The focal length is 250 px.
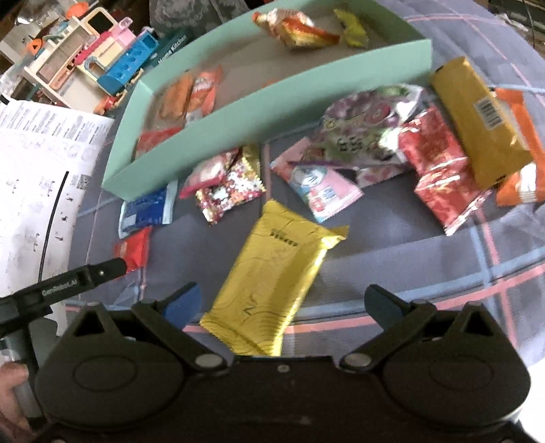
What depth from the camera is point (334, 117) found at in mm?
179

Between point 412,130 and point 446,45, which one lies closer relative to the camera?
point 412,130

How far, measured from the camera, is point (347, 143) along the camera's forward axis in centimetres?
14.8

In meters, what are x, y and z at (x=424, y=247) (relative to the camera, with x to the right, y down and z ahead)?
(0.097, 0.016, 0.152)

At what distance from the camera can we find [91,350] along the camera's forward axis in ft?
0.154

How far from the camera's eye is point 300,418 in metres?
0.038

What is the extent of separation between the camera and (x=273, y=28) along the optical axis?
0.244m

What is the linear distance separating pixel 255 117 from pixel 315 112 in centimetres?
5.5

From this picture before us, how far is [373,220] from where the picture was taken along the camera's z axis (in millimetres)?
174

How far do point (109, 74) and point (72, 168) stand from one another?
41.7cm

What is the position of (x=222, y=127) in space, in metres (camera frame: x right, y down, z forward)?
(-0.055, -0.089, 0.216)

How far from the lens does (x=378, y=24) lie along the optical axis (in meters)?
0.221

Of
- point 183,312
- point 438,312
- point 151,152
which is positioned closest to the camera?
point 438,312

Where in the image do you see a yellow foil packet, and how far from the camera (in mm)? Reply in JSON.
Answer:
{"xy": [273, 290], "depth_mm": 162}

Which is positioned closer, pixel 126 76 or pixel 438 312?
pixel 438 312

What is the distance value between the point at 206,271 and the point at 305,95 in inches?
6.92

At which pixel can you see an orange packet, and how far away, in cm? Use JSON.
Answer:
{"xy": [204, 92], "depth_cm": 29.8}

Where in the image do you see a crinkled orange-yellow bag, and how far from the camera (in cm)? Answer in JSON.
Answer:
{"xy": [300, 34], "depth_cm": 23.2}

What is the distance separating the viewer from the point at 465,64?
5.89 inches

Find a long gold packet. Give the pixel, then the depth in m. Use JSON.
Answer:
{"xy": [480, 119], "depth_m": 0.137}

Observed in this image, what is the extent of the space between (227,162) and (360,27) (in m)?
0.228

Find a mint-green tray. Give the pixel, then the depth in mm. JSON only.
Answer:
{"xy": [273, 102], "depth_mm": 200}
